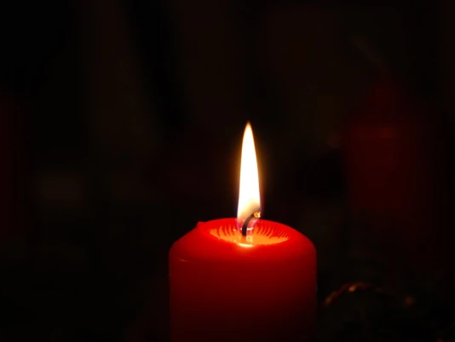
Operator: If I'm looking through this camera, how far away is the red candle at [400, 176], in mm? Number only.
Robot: 587
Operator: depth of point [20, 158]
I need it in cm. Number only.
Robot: 70.0
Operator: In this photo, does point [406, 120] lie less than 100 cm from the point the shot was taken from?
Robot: Yep
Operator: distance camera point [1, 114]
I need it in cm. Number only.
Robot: 69.6
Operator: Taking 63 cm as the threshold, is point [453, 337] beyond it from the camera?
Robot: Nope
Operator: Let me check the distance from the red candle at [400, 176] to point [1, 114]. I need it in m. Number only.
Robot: 0.257
